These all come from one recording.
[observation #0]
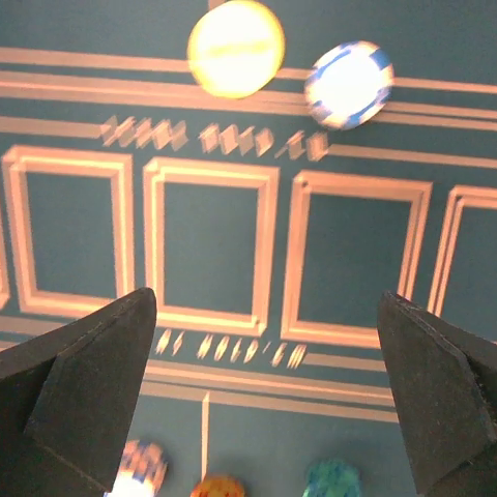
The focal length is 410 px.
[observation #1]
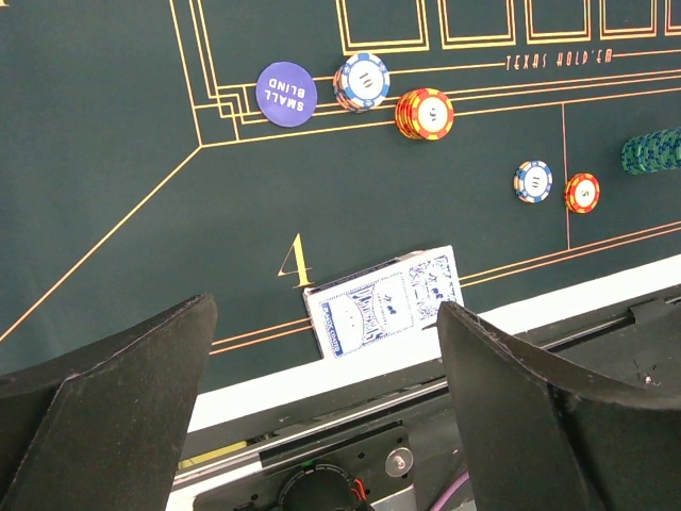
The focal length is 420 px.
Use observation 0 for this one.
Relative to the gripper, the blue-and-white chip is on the right.
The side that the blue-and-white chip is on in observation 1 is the right.
